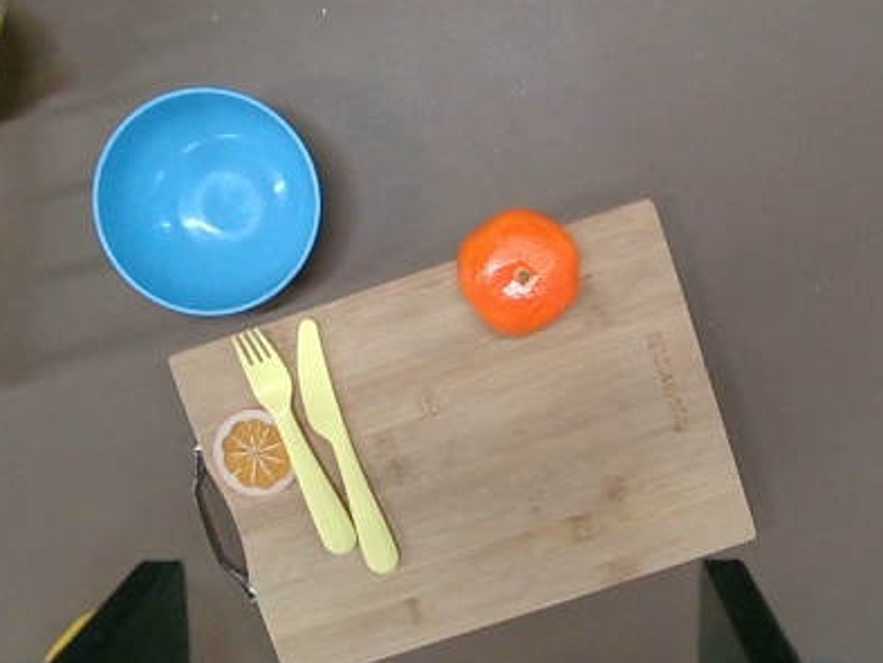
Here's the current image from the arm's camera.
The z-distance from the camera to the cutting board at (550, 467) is 57 cm.
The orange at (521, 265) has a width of 7 cm.
